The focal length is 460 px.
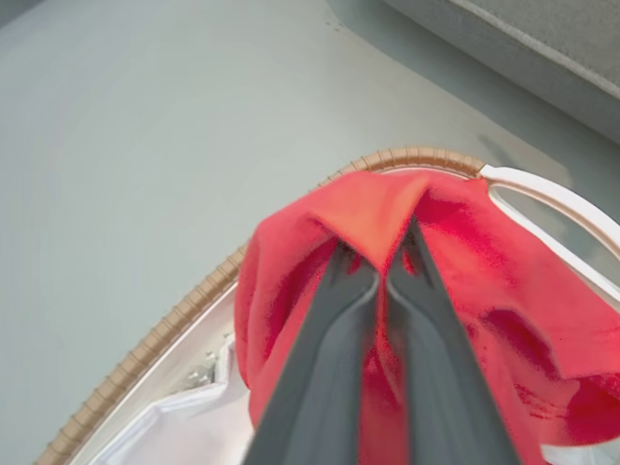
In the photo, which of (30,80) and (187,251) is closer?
(187,251)

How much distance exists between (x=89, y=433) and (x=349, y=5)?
496 millimetres

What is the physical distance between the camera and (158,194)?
0.452 metres

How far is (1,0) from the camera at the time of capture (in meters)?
0.556

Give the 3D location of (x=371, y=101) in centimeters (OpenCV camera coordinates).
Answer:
(6.7, -14.2, 47.7)

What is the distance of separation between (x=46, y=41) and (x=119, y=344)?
14.27 inches

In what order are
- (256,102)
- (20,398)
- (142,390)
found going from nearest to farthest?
(142,390) → (20,398) → (256,102)

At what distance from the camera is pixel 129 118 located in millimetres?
486

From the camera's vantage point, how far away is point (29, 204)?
0.458 meters

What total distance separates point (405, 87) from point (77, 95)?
349 millimetres

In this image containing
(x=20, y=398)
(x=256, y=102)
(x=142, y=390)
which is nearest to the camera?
(x=142, y=390)

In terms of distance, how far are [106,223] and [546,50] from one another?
410 mm

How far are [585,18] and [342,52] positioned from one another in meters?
0.276

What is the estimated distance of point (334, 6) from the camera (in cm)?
52.6

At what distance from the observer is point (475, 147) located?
1.451ft

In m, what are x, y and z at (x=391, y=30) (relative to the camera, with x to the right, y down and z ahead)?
(0.094, -0.236, 0.509)

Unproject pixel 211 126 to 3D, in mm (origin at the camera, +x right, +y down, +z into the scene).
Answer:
(-100, -110, 478)

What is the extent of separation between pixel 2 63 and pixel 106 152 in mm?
179

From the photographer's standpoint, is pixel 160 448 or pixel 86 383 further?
pixel 86 383

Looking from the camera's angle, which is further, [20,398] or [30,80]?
[30,80]

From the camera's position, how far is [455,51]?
49.0 centimetres

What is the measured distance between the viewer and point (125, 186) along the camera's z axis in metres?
0.458

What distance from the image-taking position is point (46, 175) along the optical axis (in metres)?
0.468
